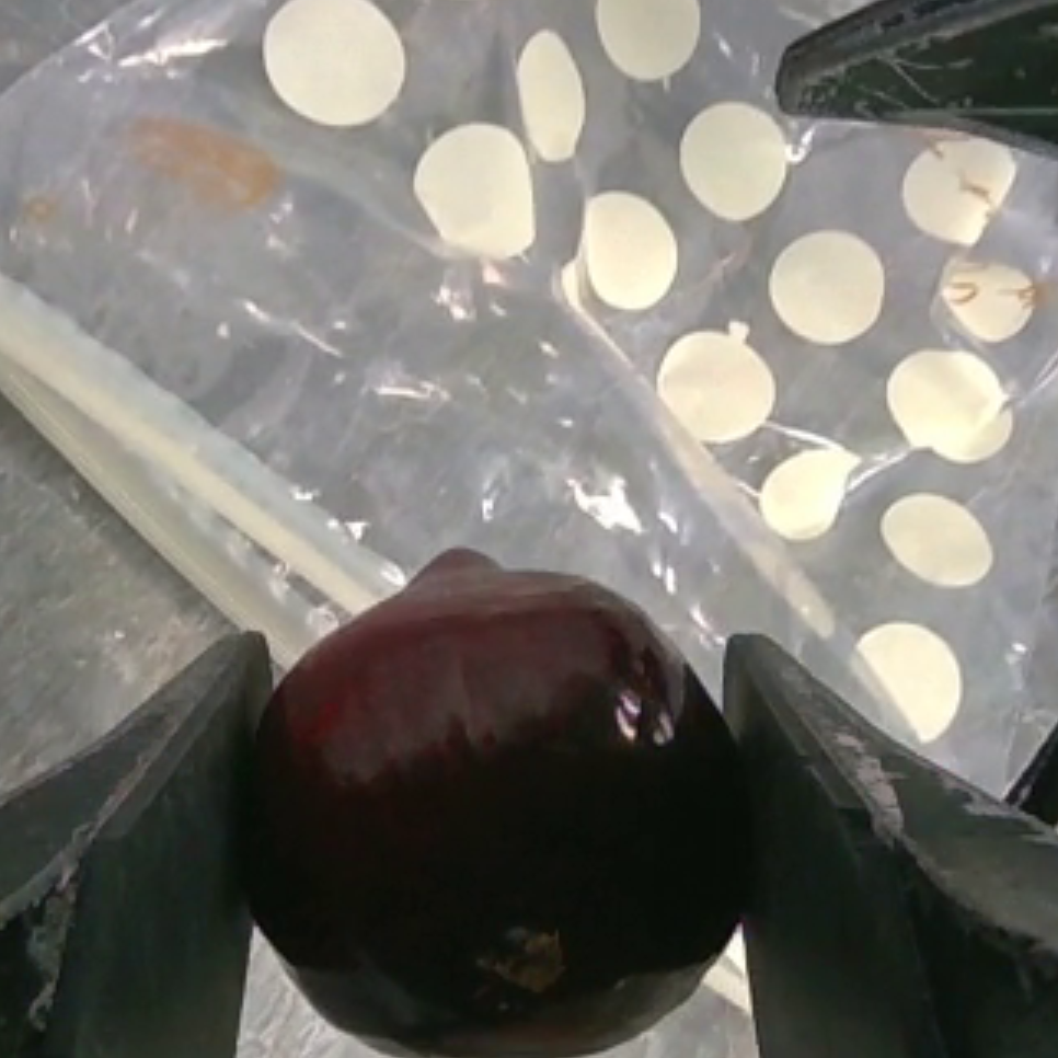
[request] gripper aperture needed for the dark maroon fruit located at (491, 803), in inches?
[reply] approx. 1.9 in
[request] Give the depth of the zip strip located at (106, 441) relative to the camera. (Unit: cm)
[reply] approx. 23.9 cm
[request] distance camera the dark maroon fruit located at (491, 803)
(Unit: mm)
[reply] approx. 116 mm
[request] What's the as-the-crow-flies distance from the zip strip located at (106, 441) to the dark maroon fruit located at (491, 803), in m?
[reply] approx. 0.148 m
